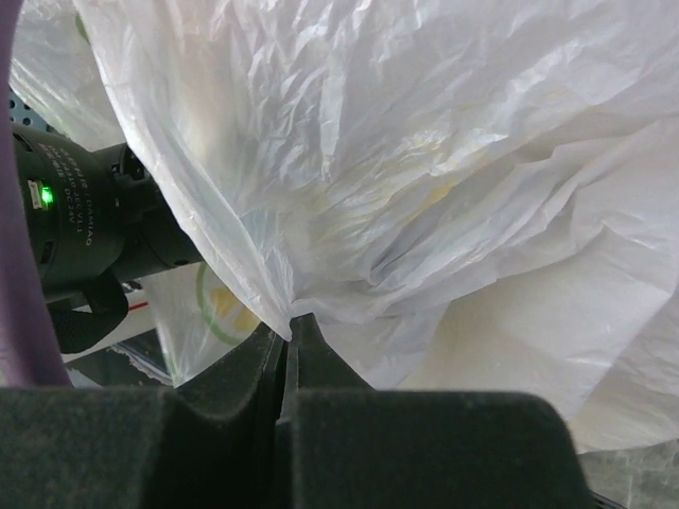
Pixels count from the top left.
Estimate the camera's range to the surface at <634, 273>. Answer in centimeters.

21.5 cm

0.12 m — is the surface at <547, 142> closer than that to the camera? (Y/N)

N

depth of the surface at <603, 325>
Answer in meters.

0.220 m

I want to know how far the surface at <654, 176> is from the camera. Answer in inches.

8.3 in

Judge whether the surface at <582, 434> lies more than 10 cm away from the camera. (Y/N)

Y

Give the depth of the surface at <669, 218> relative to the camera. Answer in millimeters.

211 mm

